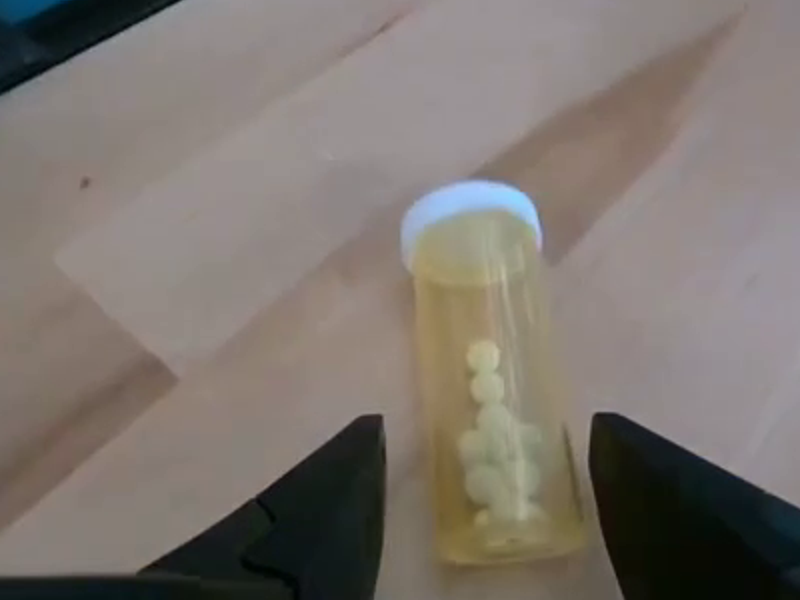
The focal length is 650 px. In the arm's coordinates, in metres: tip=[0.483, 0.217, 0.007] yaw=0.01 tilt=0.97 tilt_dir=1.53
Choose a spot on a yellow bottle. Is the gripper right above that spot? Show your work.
Yellow bottle: pixel (491, 389)
Where the gripper would land: (497, 443)
Offset right in the picture ≈ -0.001 m
Offset up in the picture ≈ 0.010 m
Picture right, in the arm's axes = (cos(yaw), sin(yaw)) = (cos(0.01), sin(0.01)) = (1.000, 0.010)
Picture up, in the arm's axes = (-sin(yaw), cos(yaw)) = (-0.010, 1.000)
Move = offset right × picture right + offset up × picture up = -0.001 × (1.000, 0.010) + 0.010 × (-0.010, 1.000) = (-0.001, 0.010) m
Goal = tip + move = (0.483, 0.217) + (-0.001, 0.010) = (0.482, 0.227) m
Distance to move = √((-0.001)² + 0.010²) = 0.010 m
Lined up (within 0.02 m)? 0.010 < 0.02, so yes
